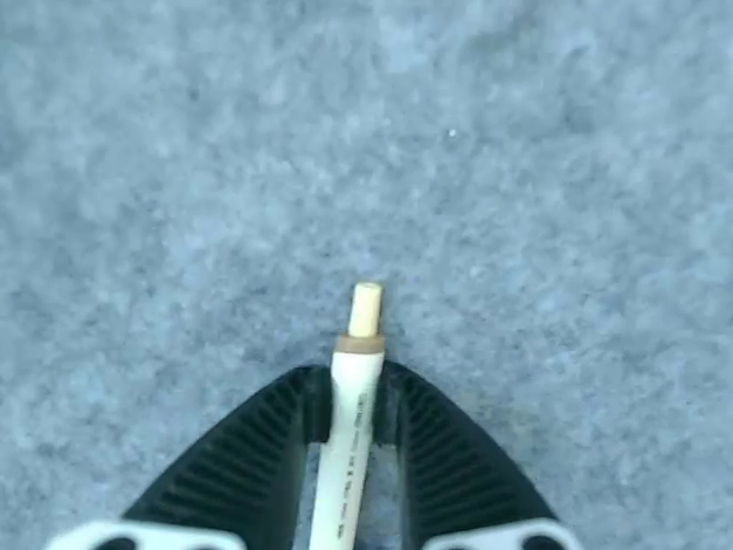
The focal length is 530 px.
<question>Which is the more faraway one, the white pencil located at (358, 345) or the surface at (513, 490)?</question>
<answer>The white pencil located at (358, 345).</answer>
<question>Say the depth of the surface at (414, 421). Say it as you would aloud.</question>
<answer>Ten centimetres.</answer>
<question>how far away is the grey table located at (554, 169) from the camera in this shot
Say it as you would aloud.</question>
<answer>Ten centimetres.</answer>
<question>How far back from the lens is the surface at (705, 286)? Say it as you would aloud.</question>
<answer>Ten centimetres.</answer>
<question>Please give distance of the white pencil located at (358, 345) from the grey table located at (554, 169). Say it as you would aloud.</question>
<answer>Five centimetres.</answer>
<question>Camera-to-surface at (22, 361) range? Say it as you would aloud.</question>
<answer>Twelve centimetres.</answer>
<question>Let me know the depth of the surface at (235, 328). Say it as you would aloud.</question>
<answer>Eleven centimetres.</answer>
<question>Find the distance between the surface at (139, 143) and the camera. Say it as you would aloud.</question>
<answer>Ten centimetres.</answer>
